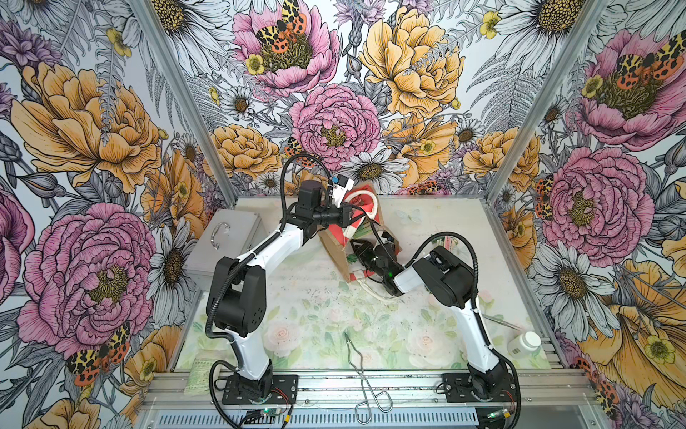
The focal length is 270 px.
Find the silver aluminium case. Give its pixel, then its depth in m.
(242, 231), 0.914 m
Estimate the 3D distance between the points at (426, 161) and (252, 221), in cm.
72.6
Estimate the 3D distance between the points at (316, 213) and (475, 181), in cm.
81.9
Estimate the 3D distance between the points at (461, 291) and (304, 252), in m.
0.620
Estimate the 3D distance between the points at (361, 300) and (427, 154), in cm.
63.3
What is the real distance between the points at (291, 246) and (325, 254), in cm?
41.3
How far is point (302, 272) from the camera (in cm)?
99.9
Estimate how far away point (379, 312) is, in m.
0.899
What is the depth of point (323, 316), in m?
0.893
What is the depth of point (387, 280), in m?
0.862
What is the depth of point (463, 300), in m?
0.605
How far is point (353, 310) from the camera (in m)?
0.905
